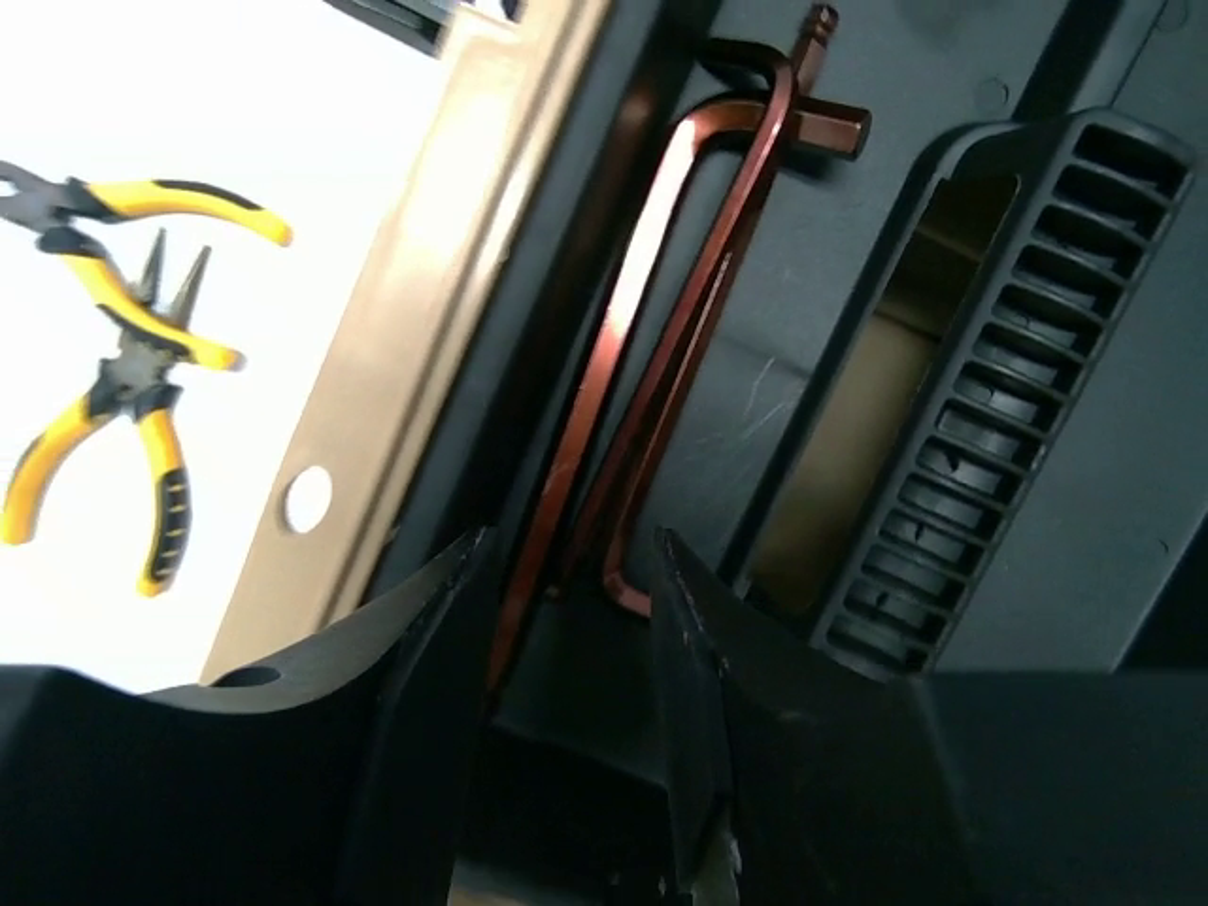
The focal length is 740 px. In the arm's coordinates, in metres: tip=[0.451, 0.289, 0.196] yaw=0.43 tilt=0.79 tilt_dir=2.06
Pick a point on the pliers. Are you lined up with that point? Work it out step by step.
Pliers: pixel (44, 206)
Where the gripper would land if it went straight down: (590, 511)
Gap right in the image ≈ -0.239 m
Gap up in the image ≈ 0.106 m
Image right, in the arm's axes = (cos(yaw), sin(yaw)) = (cos(0.43), sin(0.43)) = (0.909, 0.417)
Image up, in the arm's axes = (-sin(yaw), cos(yaw)) = (-0.417, 0.909)
Move = gap right · image right + gap up · image up = -0.239 · (0.909, 0.417) + 0.106 · (-0.417, 0.909) = (-0.261, -0.003) m
Target = tip + move = (0.451, 0.289) + (-0.261, -0.003) = (0.190, 0.286) m
Length of the move = √((-0.261)² + (-0.003)²) = 0.261 m
Lined up (within 0.02 m)? 0.261 ≥ 0.02, so no
